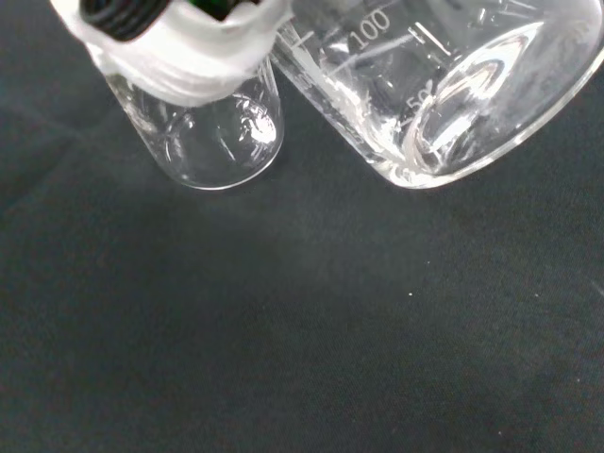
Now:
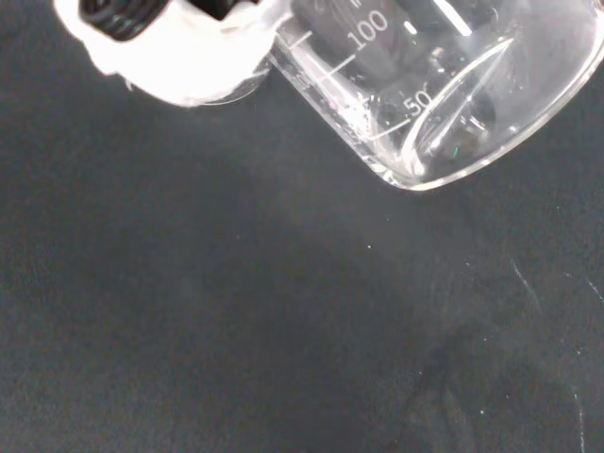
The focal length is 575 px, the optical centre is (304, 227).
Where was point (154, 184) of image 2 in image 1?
[178, 268]
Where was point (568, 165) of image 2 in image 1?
out of view
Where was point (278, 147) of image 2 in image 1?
[299, 211]
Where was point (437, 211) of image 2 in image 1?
[485, 243]
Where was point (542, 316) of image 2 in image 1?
out of view
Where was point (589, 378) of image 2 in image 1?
out of view
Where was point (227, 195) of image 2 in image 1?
[250, 266]
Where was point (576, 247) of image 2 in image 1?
out of view
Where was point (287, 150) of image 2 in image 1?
[308, 212]
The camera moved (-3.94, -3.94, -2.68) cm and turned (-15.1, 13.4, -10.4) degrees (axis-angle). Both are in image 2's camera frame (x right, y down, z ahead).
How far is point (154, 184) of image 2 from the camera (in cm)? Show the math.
Match in image 1: (178, 268)
Lens distortion: small
Without the rotation = (178, 268) rotated by (15.1, -13.4, 10.4) degrees = (30, 72)
Shift in x = 30 − 154 = -124 px
Pixels from centre = 30 − 304 = -274 px
Depth = (focal length × move right − pixels from centre × move ahead) / shift = (575 × (-3.94) − (-274) × (-2.68)) / (-124) = (-2265.5 − 734.32) / (-124) = -2999.82 / (-124) = 24.2 cm
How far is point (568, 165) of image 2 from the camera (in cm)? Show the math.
Match in image 1: out of view, so can't triangulate
Depth by eye ≈ 27.5 cm
